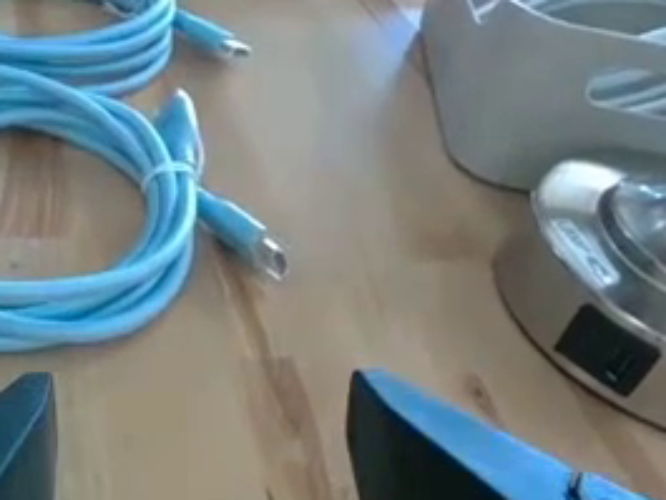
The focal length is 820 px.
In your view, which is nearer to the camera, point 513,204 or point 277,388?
point 277,388

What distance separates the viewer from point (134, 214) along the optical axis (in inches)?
12.50

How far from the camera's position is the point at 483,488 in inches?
3.19

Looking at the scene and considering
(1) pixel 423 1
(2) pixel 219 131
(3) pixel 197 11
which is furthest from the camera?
(1) pixel 423 1

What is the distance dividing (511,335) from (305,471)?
0.11 meters

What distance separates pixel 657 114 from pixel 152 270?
213 millimetres

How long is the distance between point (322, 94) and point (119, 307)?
0.647 feet

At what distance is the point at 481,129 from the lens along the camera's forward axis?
378 millimetres

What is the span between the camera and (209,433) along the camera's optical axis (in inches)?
9.78

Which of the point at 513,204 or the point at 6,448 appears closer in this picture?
the point at 6,448

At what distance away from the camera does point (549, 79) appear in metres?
0.35

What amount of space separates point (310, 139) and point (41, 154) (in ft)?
0.41

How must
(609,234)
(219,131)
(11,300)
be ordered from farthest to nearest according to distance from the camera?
(219,131) > (609,234) > (11,300)

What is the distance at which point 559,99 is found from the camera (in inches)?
14.09

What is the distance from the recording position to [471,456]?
8.7 centimetres

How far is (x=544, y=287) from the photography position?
31.9cm

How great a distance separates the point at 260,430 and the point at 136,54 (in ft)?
0.69

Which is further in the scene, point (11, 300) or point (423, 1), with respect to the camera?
point (423, 1)

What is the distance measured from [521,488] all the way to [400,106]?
368 mm

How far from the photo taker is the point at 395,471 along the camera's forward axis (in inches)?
3.87

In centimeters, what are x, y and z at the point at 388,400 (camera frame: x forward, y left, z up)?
(10.3, -0.6, -1.8)

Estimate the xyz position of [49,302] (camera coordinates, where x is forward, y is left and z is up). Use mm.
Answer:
(254, 91, -17)

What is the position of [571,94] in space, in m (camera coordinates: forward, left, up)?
(0.355, -0.091, 0.061)
